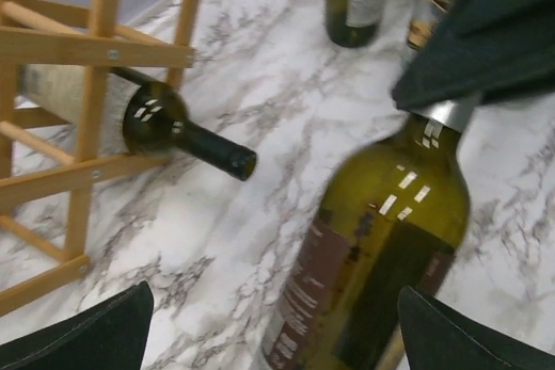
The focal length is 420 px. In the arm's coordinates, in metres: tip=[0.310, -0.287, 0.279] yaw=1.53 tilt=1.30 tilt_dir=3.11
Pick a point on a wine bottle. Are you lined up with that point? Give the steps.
Wine bottle: pixel (355, 4)
Spot straight below the gripper: (284, 333)
Error right in the image: about 0.072 m
Error up in the image: about 0.391 m
Image right, in the arm's axes = (cos(yaw), sin(yaw)) = (cos(1.53), sin(1.53)) = (0.041, 0.999)
Image up, in the arm's axes = (-sin(yaw), cos(yaw)) = (-0.999, 0.041)
Move = error right * image right + error up * image up = 0.072 * (0.041, 0.999) + 0.391 * (-0.999, 0.041) = (-0.388, 0.088) m
Goal = tip + move = (0.310, -0.287) + (-0.388, 0.088) = (-0.078, -0.199) m
Distance to move = sqrt((-0.388)^2 + 0.088^2) = 0.398 m
Lined up (within 0.02 m)? 0.398 >= 0.02, so no
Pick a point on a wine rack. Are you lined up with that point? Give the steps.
Wine rack: pixel (68, 42)
Spot straight below the gripper: (284, 333)
Error right in the image: about -0.152 m
Error up in the image: about 0.205 m
Image right, in the arm's axes = (cos(yaw), sin(yaw)) = (cos(1.53), sin(1.53)) = (0.041, 0.999)
Image up, in the arm's axes = (-sin(yaw), cos(yaw)) = (-0.999, 0.041)
Move = error right * image right + error up * image up = -0.152 * (0.041, 0.999) + 0.205 * (-0.999, 0.041) = (-0.211, -0.143) m
Goal = tip + move = (0.310, -0.287) + (-0.211, -0.143) = (0.099, -0.430) m
Distance to move = sqrt((-0.211)^2 + (-0.143)^2) = 0.255 m
Lined up (within 0.02 m)? 0.255 >= 0.02, so no
